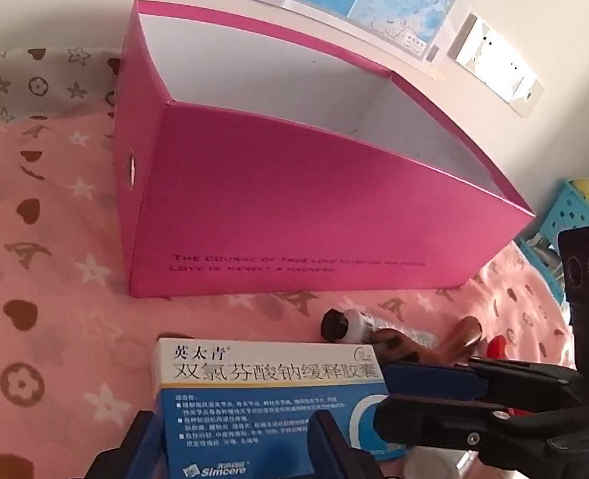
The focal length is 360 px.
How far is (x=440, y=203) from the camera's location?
0.629 ft

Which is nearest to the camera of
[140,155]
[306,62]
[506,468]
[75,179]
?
[506,468]

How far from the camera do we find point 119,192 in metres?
0.203

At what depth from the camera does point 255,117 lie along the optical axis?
117 mm

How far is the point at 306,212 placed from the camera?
0.533 feet

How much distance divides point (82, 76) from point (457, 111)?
0.514 meters

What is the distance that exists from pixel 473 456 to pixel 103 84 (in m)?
0.401

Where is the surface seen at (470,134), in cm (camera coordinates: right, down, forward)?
(30.7, -19.6, 55.9)

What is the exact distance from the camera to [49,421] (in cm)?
10.3

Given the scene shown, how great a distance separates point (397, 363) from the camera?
16.9cm

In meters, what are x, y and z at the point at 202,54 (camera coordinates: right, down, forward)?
(-0.077, -0.182, 0.305)

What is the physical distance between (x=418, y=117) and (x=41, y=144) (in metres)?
0.361

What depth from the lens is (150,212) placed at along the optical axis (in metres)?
0.131

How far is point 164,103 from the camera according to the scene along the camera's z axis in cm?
10.3

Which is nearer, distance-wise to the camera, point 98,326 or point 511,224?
point 98,326

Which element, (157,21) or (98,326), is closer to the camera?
(98,326)

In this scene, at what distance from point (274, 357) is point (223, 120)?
90 millimetres

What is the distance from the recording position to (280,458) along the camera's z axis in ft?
0.341

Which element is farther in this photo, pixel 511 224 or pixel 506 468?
pixel 511 224

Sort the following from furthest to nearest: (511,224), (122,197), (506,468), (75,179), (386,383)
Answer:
(511,224) > (75,179) > (122,197) > (386,383) > (506,468)

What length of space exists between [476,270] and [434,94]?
1.012 feet

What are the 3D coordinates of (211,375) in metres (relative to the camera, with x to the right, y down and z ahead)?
(-0.029, 0.048, 0.118)

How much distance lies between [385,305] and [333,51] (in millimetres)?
269
